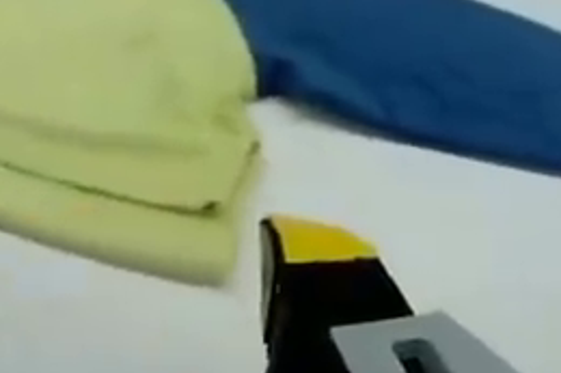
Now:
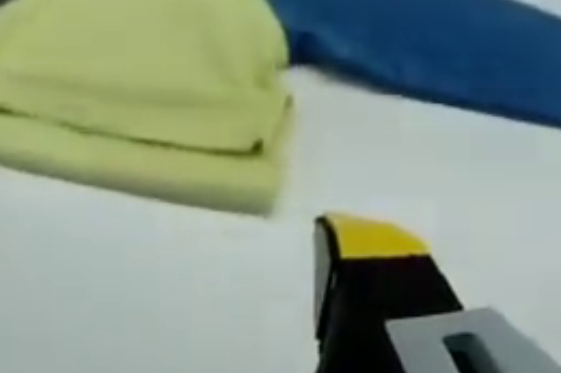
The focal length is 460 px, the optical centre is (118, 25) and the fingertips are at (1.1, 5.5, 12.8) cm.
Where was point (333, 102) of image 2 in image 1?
[308, 144]
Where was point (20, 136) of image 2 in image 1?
out of view
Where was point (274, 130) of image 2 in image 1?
[234, 185]
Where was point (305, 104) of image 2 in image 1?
[274, 147]
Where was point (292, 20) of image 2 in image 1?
[263, 41]
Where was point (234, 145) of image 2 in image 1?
[185, 201]
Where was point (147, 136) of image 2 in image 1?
[89, 183]
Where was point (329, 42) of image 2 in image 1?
[305, 69]
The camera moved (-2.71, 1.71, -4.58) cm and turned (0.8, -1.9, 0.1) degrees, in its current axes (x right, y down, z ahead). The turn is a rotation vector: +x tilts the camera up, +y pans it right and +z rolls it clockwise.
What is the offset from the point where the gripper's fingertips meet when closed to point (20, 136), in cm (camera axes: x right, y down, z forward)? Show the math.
In image 1: out of view, so can't triangulate
Depth by eye ~ 31.9 cm
Right of the camera ~ -7.1 cm
Down from the camera ~ 8.0 cm
From the fingertips = (right, down, depth) - fingertips = (-7.1, 8.0, 31.9) - (1.1, 5.5, 12.8) = (-8.2, 2.5, 19.1) cm
Between the fingers? no
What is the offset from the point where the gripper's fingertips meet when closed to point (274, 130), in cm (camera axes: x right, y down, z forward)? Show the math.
In image 1: (234, 185)
Lens distortion: large, but it mostly cancels out here
With the camera's turn undone = (234, 185) rotated by (-0.8, 1.9, -0.1) degrees = (251, 194)
Parallax in y = 194 - 130 = 64 px
Pixels from centre = 194 - 25 = 169 px
Depth = (focal length * move down - pixels from centre * move ahead) / parallax = (460 * 1.71 - 169 * (-4.58)) / 64 = (786.6 - (-774.02)) / 64 = 1560.62 / 64 = 24.4 cm
Right of the camera ~ 8.8 cm
Down from the camera ~ 5.9 cm
From the fingertips = (right, down, depth) - fingertips = (8.8, 5.9, 24.4) - (1.1, 5.5, 12.8) = (7.7, 0.4, 11.6) cm
Between the fingers? no
